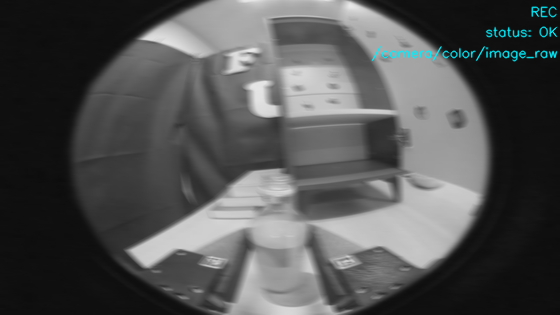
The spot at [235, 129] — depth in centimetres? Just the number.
85

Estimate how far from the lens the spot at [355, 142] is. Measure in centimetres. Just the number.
59

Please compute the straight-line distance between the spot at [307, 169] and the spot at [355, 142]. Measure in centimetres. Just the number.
30

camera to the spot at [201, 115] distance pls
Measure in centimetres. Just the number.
85

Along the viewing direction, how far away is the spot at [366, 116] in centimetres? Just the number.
37

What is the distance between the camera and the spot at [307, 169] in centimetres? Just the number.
54

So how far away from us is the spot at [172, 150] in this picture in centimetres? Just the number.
76

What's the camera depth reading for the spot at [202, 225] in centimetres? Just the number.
40

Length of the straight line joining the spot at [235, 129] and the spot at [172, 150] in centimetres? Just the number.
48

